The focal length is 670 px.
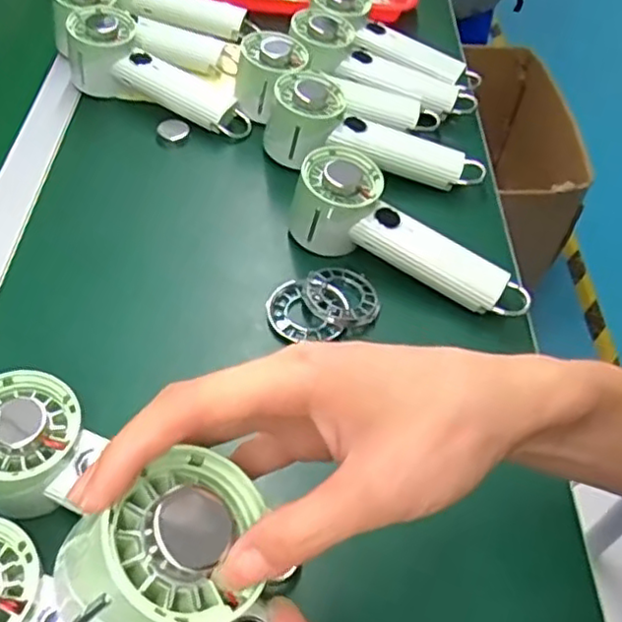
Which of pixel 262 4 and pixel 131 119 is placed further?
pixel 262 4

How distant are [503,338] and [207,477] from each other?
314 mm

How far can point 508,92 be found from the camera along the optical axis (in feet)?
4.949

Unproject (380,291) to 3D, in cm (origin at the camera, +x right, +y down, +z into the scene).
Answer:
(5.3, -1.5, 51.0)

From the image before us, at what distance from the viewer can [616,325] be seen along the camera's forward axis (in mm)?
1791

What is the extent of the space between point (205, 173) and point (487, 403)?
0.426m

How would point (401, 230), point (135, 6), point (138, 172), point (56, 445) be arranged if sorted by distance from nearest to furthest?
1. point (56, 445)
2. point (401, 230)
3. point (138, 172)
4. point (135, 6)

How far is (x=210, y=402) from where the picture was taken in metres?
0.223

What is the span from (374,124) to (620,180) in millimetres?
1194

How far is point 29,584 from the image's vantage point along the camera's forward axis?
31.1cm

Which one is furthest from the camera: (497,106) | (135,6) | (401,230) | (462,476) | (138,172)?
(497,106)

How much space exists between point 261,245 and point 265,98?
155 mm

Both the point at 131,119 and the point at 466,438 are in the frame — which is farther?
the point at 131,119

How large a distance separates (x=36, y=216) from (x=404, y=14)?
48.2 centimetres

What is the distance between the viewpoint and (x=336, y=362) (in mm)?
232

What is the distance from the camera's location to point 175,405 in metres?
0.222

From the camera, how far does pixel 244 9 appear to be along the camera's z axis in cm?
71.0

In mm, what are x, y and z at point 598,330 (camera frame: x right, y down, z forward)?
(655, 43, 1534)

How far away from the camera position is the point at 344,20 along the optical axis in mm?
650

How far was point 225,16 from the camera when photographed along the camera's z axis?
701mm

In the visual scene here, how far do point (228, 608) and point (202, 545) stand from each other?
2.3cm

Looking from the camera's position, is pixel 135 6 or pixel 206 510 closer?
pixel 206 510

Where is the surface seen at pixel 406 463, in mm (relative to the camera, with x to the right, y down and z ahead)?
(31, 49, 219)
